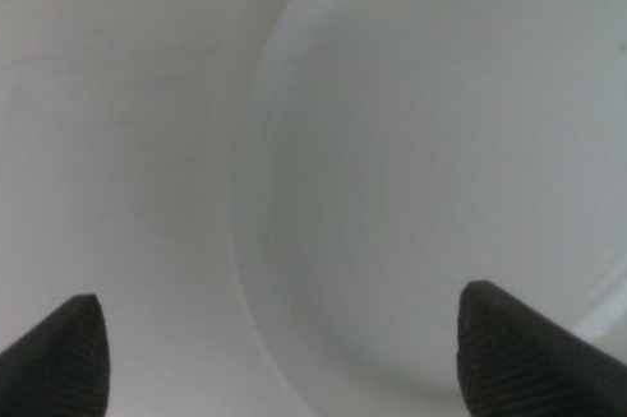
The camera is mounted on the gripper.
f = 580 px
**Question:** Say how far the tool tip is from the white bowl at pixel (459, 142). Roughly is fine.
**Answer:** Roughly 9 cm.

